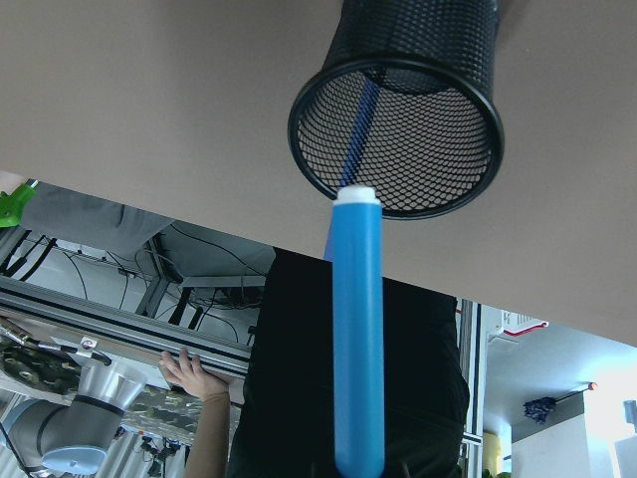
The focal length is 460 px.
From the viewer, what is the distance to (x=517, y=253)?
1.259 feet

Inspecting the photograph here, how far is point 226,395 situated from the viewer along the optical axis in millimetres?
1038

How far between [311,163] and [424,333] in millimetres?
677

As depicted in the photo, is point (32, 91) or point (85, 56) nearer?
point (85, 56)

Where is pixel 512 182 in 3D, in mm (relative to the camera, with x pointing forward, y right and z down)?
(324, 137, -39)

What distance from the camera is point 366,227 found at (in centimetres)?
11.9

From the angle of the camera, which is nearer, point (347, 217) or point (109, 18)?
point (347, 217)

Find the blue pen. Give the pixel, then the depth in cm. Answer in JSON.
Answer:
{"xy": [358, 338], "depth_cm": 12.1}

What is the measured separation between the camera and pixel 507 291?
43.0 centimetres

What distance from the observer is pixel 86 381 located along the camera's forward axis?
108.4cm

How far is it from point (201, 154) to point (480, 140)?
0.823ft

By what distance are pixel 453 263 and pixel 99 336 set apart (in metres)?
0.87

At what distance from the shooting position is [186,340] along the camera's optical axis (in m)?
1.02

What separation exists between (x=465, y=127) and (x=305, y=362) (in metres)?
0.66

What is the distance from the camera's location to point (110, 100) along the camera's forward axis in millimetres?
358

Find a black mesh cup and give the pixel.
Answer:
(398,111)

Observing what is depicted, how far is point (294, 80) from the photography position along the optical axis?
0.30 meters

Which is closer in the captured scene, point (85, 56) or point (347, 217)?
point (347, 217)

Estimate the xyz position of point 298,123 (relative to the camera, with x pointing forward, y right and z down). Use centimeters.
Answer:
(19.6, -0.9, -4.8)
